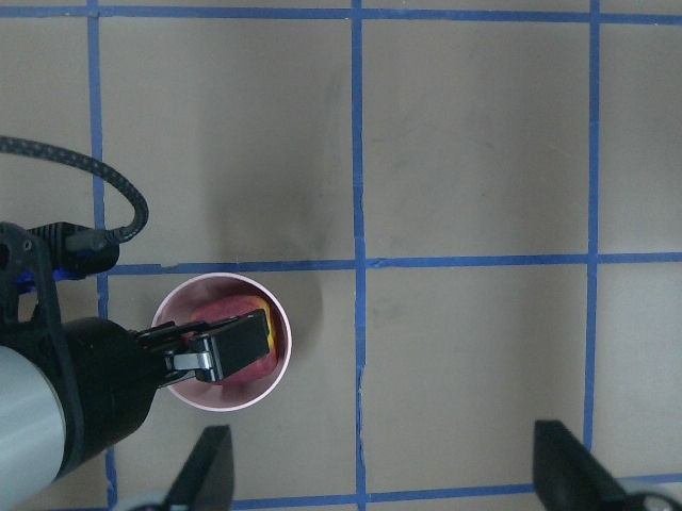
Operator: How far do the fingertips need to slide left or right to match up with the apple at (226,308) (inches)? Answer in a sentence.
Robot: The left/right gap between the gripper fingers and the apple at (226,308) measures 4 in left.
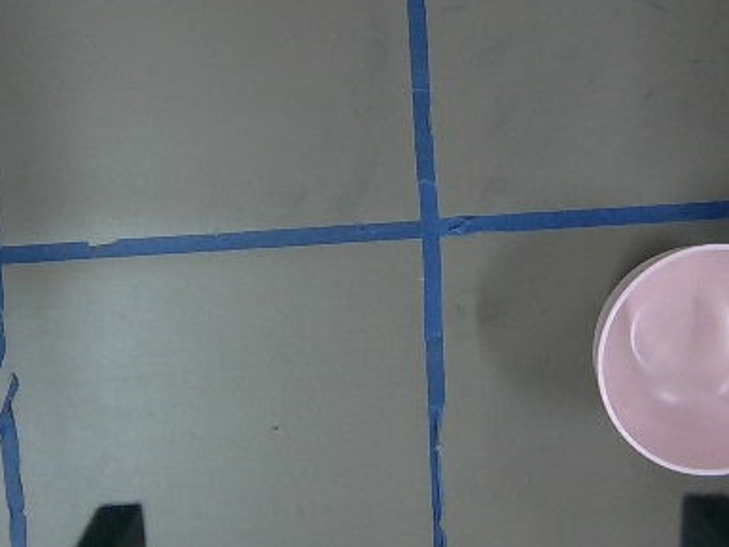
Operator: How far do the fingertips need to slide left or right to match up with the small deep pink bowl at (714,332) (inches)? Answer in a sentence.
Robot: The left/right gap between the gripper fingers and the small deep pink bowl at (714,332) measures 8 in right.
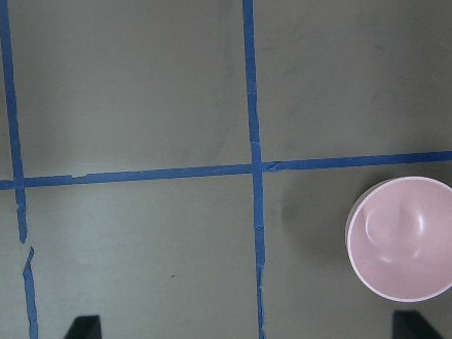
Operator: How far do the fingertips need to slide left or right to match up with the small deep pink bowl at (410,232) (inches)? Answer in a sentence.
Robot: The left/right gap between the gripper fingers and the small deep pink bowl at (410,232) measures 8 in right.
